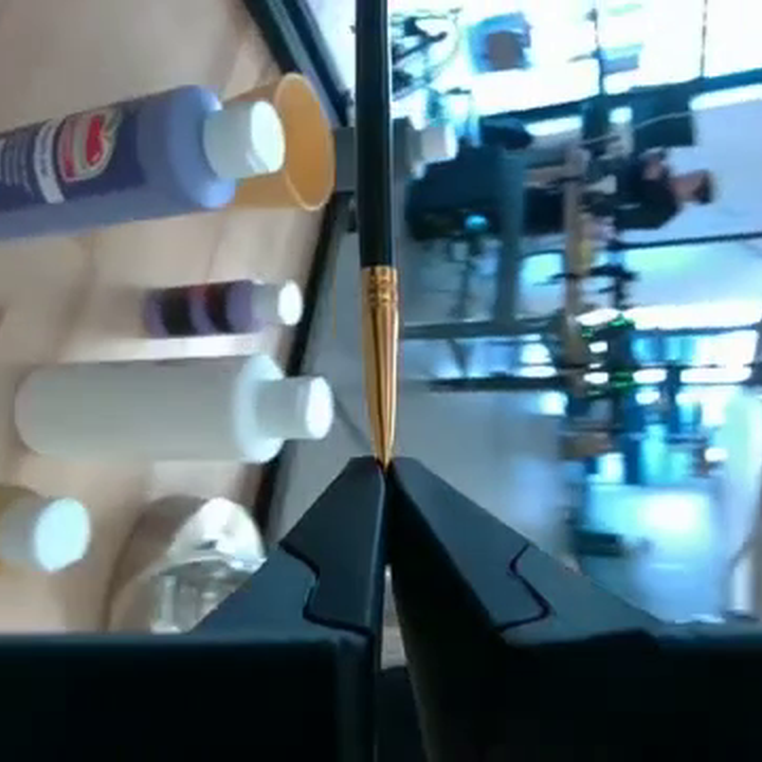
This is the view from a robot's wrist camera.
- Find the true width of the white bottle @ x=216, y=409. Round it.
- I'd estimate 0.04 m.
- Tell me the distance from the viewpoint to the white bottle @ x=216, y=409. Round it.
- The white bottle @ x=216, y=409 sits about 0.30 m away.
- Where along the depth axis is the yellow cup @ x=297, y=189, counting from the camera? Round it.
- Close to 0.45 m.
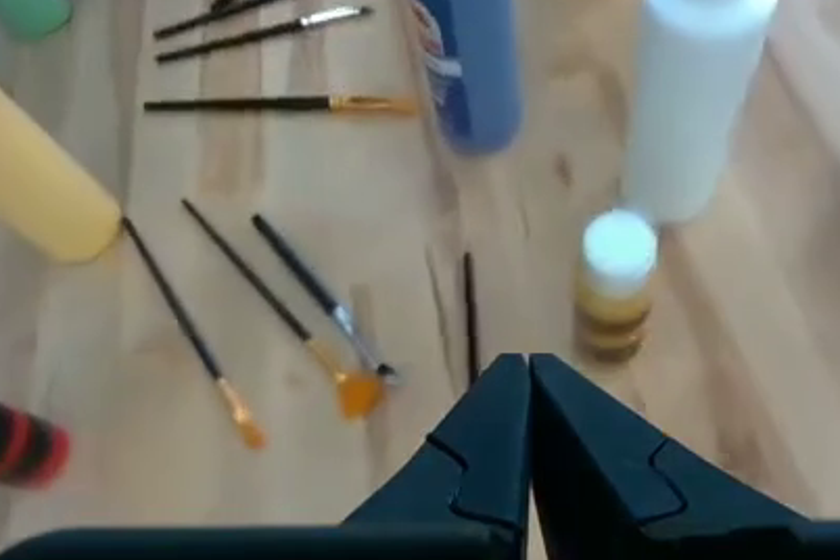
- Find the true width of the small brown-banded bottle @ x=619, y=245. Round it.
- I'd estimate 0.03 m.
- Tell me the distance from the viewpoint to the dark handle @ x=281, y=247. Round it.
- The dark handle @ x=281, y=247 sits about 0.38 m away.
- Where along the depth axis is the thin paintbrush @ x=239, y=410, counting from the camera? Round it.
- Close to 0.34 m.
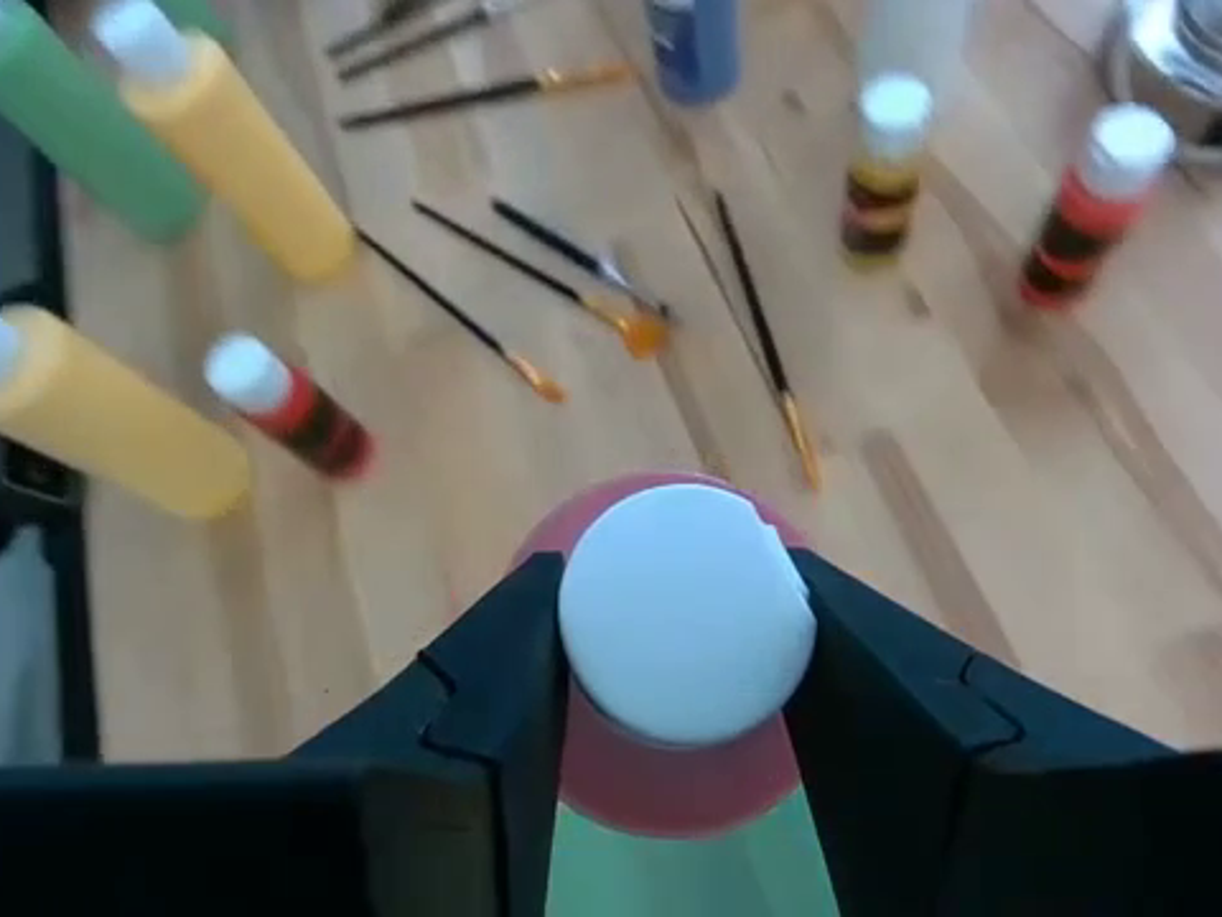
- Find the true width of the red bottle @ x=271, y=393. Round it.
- I'd estimate 0.03 m.
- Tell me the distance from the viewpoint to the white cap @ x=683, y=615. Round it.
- The white cap @ x=683, y=615 sits about 0.09 m away.
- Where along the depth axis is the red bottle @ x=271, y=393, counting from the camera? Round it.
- Close to 0.35 m.
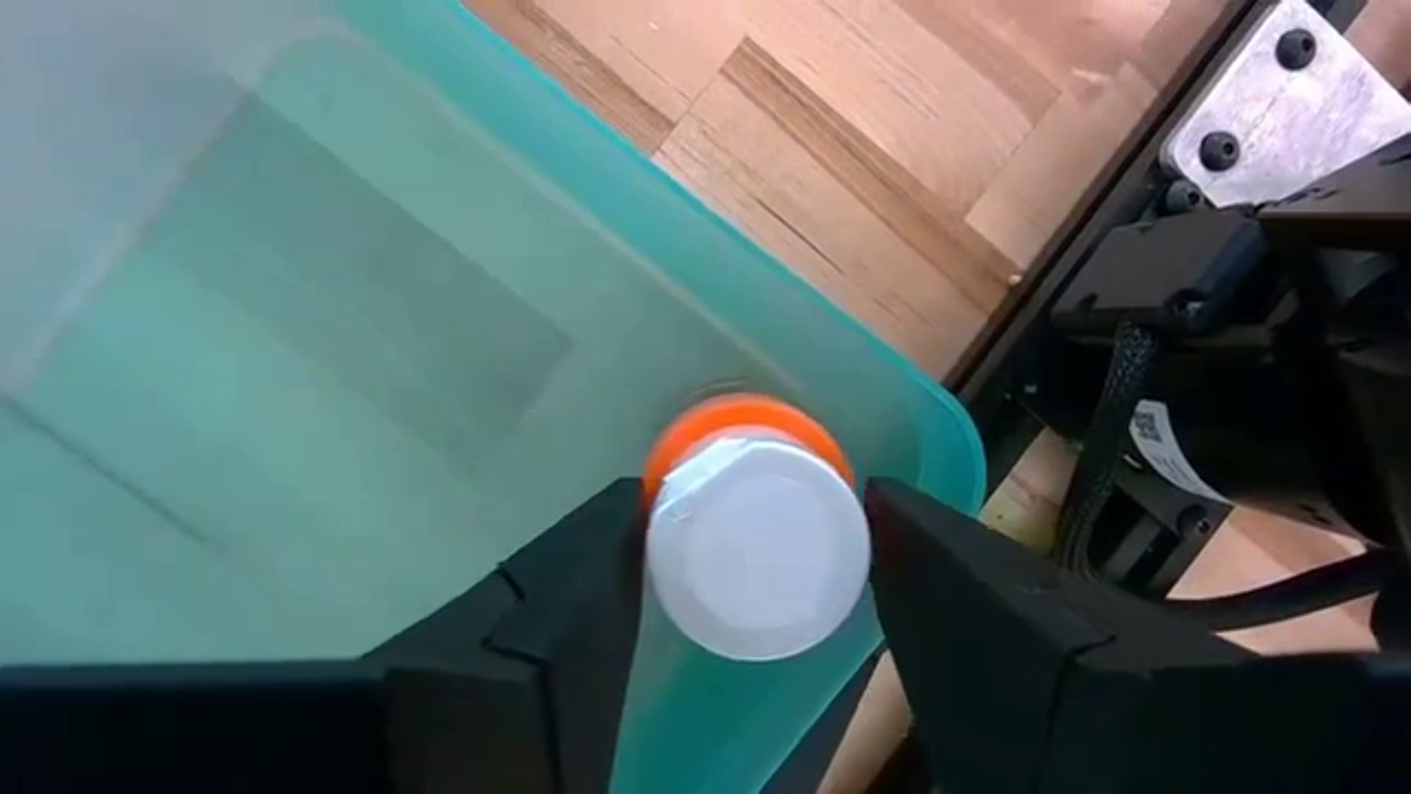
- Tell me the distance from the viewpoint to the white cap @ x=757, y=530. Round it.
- The white cap @ x=757, y=530 sits about 0.09 m away.
